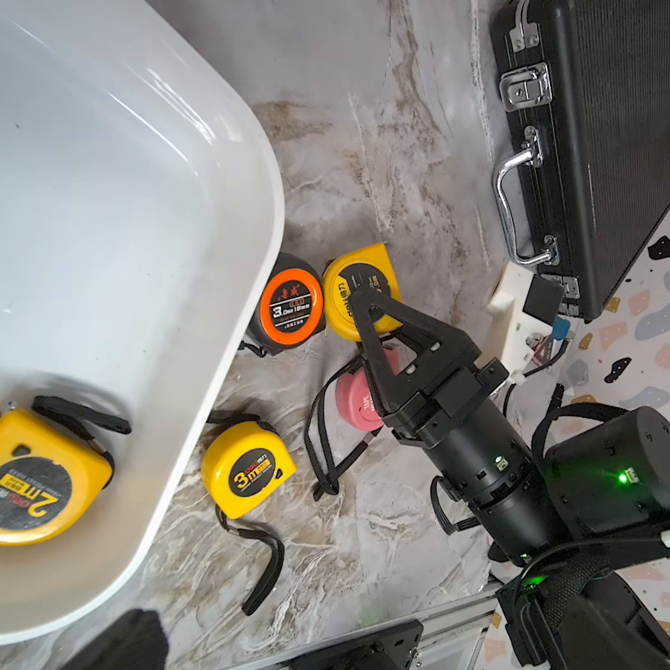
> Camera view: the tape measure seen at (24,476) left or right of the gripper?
Left.
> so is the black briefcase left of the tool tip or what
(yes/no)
No.
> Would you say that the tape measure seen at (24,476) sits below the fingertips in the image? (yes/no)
No.
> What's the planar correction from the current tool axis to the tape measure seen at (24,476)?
16.2 centimeters left and 3.7 centimeters down.
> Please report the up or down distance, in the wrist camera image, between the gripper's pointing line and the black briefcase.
15.7 centimeters up.
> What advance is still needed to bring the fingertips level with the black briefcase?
33.6 centimeters.
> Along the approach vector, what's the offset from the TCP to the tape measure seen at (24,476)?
9.9 centimeters.
